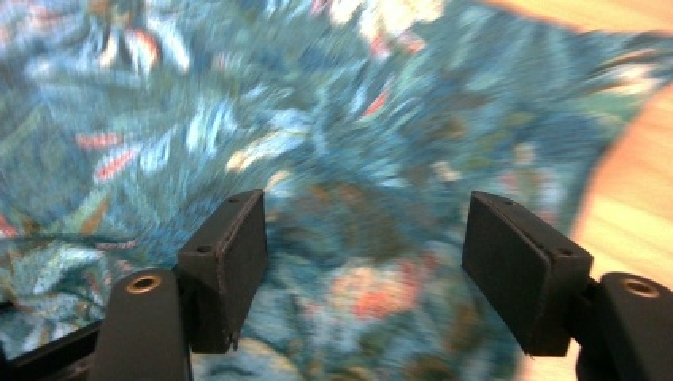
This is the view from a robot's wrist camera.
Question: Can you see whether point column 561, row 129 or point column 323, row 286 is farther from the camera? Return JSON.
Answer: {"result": "point column 561, row 129"}

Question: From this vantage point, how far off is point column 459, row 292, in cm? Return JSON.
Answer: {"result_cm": 9.2}

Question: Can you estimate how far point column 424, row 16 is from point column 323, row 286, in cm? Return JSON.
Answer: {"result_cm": 13.4}

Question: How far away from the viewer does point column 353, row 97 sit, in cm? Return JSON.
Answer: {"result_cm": 15.3}

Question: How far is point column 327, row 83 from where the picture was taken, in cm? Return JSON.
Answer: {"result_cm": 15.8}

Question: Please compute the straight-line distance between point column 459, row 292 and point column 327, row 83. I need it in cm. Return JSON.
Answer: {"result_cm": 10.7}

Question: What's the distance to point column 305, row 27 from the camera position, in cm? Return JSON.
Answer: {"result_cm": 16.9}

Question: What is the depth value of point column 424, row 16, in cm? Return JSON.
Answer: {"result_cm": 16.5}

